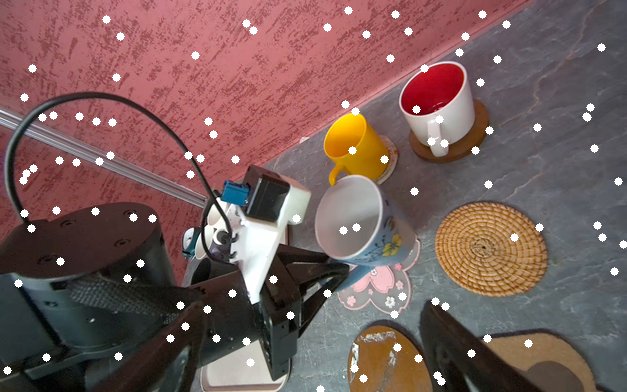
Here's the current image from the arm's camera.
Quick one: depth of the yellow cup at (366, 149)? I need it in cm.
34.4
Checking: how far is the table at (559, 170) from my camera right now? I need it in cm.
25.4
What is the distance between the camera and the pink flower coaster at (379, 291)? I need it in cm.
32.7
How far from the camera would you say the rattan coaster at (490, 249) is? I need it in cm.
26.2
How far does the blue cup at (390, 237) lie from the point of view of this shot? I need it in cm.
19.4
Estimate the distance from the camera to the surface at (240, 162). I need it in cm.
75.6
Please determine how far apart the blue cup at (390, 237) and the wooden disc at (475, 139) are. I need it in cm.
23.3
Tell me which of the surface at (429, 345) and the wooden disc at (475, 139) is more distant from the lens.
wooden disc at (475, 139)
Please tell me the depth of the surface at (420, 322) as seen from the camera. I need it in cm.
9.5
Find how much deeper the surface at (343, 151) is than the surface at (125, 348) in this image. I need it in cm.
27.8
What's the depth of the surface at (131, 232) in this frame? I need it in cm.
12.2
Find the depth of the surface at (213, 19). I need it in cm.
40.2
